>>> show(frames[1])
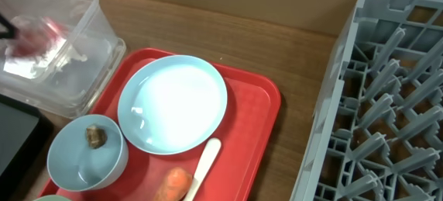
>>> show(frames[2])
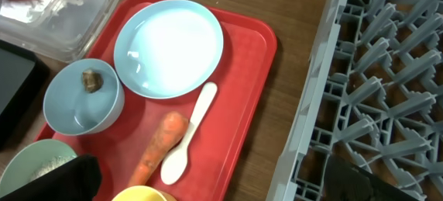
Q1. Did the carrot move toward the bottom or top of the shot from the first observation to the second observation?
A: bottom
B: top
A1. B

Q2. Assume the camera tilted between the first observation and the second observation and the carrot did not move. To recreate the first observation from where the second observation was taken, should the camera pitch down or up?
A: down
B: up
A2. B

